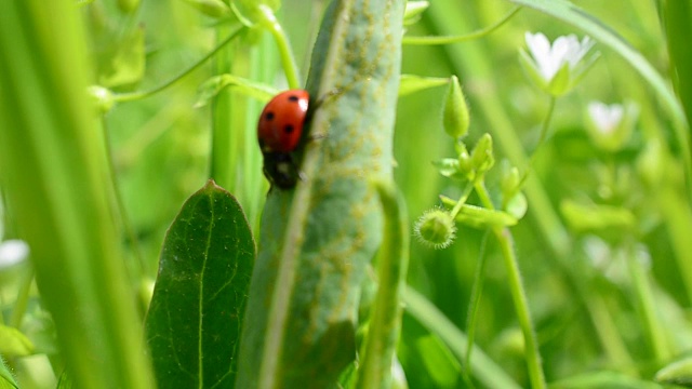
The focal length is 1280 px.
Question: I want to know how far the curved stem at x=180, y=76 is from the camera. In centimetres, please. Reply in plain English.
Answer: The estimated depth of the curved stem at x=180, y=76 from the camera is 10.4 cm.

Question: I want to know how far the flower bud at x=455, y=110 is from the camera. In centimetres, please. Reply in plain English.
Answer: The estimated depth of the flower bud at x=455, y=110 from the camera is 10.1 cm.

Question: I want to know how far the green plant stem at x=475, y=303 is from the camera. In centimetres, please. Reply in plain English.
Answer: The estimated depth of the green plant stem at x=475, y=303 from the camera is 10.2 cm.

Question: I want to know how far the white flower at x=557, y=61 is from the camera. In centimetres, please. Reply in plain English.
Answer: The estimated depth of the white flower at x=557, y=61 from the camera is 11.3 cm.

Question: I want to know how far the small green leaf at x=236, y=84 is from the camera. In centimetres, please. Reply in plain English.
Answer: The estimated depth of the small green leaf at x=236, y=84 from the camera is 10.4 cm.

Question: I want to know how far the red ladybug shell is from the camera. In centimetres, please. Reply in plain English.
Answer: The estimated depth of the red ladybug shell from the camera is 9.2 cm.

